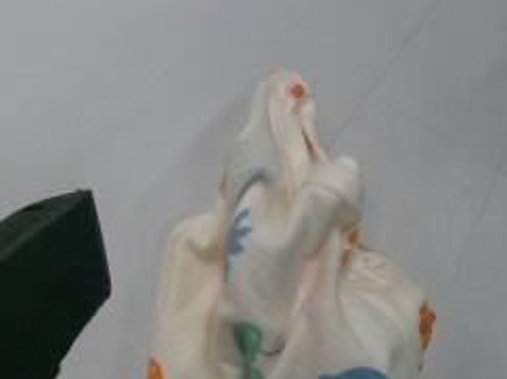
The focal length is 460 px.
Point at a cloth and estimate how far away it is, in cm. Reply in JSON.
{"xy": [290, 344], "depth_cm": 15.3}
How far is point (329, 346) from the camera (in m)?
0.150
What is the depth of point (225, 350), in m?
0.159
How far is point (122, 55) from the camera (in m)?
0.259
